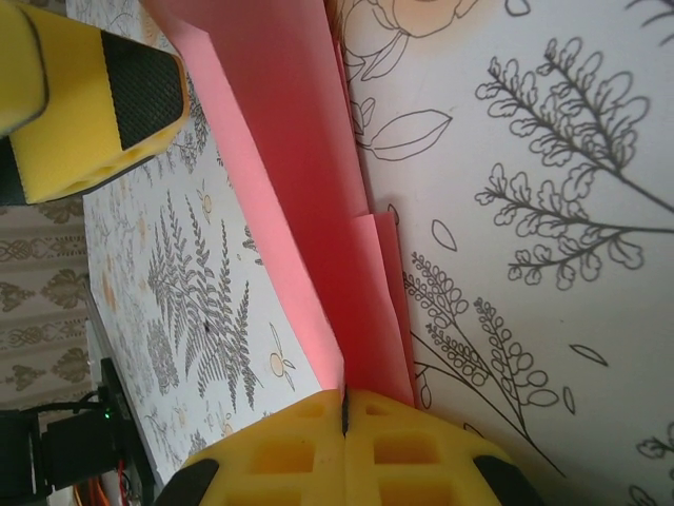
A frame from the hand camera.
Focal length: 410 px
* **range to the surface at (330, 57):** 90 mm
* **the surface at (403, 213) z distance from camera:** 82 mm
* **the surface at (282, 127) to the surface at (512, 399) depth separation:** 22 mm
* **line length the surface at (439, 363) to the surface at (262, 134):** 59 mm
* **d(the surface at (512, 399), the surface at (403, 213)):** 38 mm
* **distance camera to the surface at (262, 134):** 88 mm
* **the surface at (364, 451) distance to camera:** 64 mm
